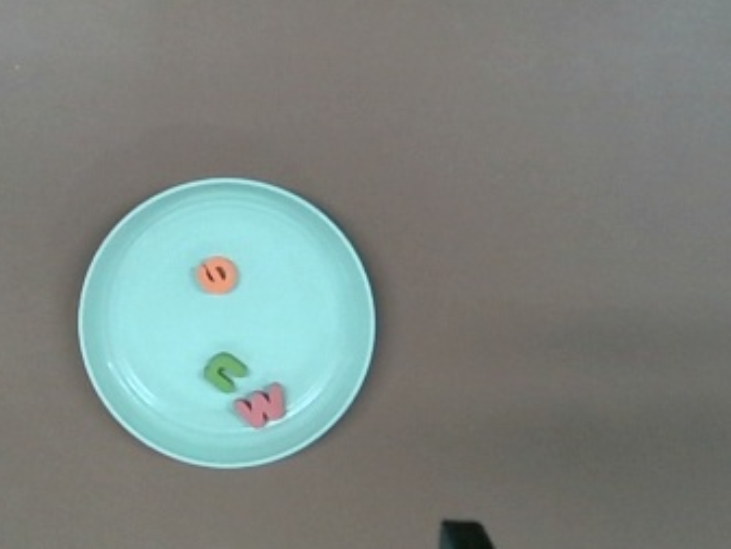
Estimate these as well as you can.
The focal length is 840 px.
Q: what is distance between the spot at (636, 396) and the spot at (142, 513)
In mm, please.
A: 361
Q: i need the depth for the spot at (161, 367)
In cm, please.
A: 57.6
